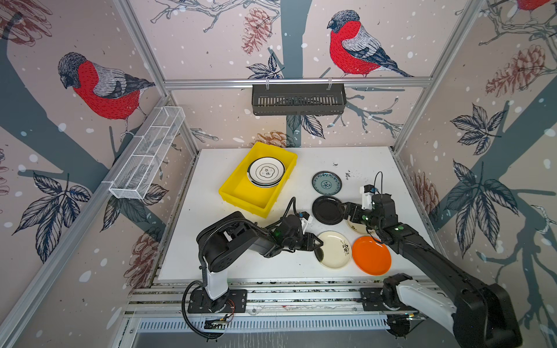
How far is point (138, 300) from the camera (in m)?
0.76
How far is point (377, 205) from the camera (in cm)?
66.4
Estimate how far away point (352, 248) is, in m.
0.86
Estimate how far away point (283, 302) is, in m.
0.76
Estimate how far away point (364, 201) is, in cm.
76.8
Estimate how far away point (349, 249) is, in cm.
85.4
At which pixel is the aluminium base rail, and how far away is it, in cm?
(155, 306), 74.0 cm
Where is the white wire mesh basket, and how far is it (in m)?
(162, 126), 0.911 m
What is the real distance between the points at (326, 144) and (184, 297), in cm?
99.9
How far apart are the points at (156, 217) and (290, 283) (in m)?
0.64
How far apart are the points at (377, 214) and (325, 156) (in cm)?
60.1
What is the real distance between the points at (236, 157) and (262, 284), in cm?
70.0
